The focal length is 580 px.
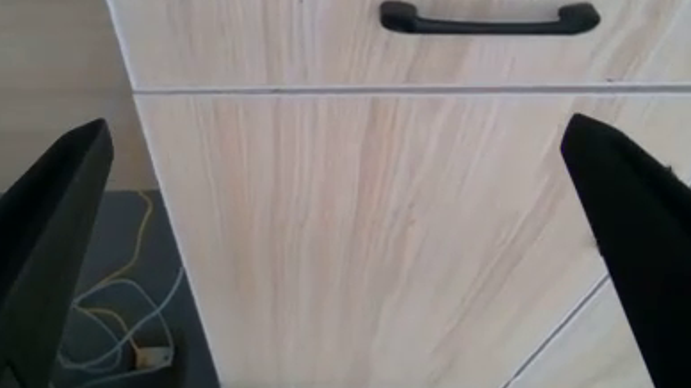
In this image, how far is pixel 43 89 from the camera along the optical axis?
3.367ft

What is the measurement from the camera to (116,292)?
116.8 centimetres

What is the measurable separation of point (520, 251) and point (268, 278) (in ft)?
0.899

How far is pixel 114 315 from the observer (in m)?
1.148

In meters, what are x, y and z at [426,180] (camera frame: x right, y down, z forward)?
(0.072, -0.012, 0.530)

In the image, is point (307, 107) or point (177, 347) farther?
point (177, 347)

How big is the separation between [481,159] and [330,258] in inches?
7.83

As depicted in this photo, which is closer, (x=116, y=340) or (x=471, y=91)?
(x=471, y=91)

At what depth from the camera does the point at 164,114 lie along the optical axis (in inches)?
16.97

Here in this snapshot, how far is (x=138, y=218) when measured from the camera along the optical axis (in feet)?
4.088

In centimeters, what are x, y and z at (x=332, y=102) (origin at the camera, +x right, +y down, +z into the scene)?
(-1.1, -6.9, 43.8)

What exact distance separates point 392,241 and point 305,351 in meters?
0.291

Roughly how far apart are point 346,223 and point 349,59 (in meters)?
0.211

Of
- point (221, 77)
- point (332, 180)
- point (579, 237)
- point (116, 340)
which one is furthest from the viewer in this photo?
point (116, 340)

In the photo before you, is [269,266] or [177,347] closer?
[269,266]

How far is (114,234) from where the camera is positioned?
122.4 centimetres

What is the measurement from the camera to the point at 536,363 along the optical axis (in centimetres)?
92.4

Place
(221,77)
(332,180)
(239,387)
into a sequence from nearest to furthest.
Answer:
(221,77), (332,180), (239,387)

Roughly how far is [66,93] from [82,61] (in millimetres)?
97

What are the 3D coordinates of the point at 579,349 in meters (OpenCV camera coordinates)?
(0.334, 0.223, 0.879)

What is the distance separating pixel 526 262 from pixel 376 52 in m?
0.360

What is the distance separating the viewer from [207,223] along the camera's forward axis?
54.4 cm

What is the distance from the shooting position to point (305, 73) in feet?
1.338
